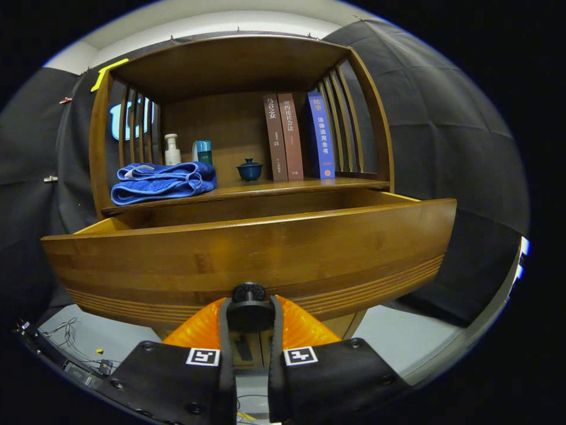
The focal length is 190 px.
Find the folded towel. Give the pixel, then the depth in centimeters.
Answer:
(164, 182), 26.1 centimeters

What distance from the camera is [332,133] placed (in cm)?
47.5

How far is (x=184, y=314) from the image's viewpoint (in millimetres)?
129

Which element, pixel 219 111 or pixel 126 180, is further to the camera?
pixel 219 111

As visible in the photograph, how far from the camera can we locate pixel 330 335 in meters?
0.078

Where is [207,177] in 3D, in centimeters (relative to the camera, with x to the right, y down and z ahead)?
(-14.7, -8.1, 35.4)

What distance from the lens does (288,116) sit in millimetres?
425

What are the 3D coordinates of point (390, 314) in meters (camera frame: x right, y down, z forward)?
(0.277, 0.275, 0.356)

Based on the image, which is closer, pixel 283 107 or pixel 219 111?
pixel 283 107

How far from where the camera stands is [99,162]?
8.29 inches

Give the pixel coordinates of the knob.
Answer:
(249, 293)

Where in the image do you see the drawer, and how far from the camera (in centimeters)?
(249, 254), 13.1 centimeters

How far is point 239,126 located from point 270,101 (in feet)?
0.580

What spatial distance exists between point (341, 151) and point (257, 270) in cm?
45.1

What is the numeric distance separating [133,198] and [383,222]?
0.348 metres

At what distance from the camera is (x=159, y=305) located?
0.406ft

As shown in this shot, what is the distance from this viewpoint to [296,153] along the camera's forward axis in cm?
45.0

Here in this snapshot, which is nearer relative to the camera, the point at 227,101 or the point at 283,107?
the point at 283,107

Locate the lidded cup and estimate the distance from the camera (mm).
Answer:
[250,170], 486 mm

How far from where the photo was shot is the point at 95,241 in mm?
103

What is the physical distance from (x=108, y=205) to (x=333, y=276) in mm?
361
